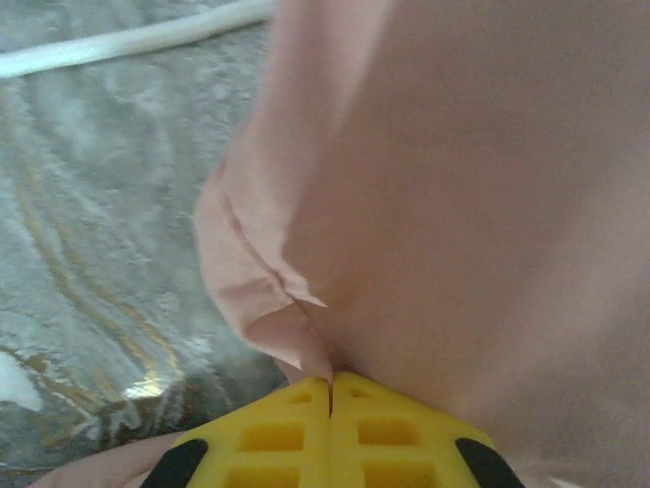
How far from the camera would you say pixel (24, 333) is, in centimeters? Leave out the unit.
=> 10.8
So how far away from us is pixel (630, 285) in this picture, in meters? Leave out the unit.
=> 0.105
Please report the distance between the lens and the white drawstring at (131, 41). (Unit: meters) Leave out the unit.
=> 0.094
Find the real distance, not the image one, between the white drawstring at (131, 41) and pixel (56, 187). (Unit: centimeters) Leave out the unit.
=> 4.1
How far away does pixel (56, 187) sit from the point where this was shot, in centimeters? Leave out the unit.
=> 10.0
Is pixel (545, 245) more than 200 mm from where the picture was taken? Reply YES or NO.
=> NO
